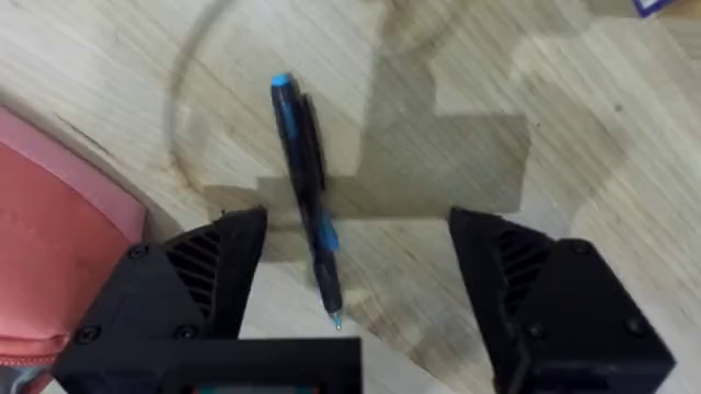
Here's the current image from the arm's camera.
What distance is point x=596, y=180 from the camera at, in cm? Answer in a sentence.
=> That's 19.7 cm.
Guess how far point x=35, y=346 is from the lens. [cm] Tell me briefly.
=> Roughly 13.9 cm.
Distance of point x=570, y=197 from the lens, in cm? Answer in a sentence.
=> Point x=570, y=197 sits about 20.1 cm away.
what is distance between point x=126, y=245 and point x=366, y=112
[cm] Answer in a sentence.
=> I'd say 12.5 cm.
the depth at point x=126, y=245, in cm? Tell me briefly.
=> 18.2 cm, roughly.
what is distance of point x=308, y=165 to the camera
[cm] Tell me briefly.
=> Roughly 18.7 cm.
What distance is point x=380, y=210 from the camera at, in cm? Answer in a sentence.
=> Point x=380, y=210 sits about 20.6 cm away.
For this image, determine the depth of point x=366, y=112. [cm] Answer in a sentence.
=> I'd estimate 18.3 cm.
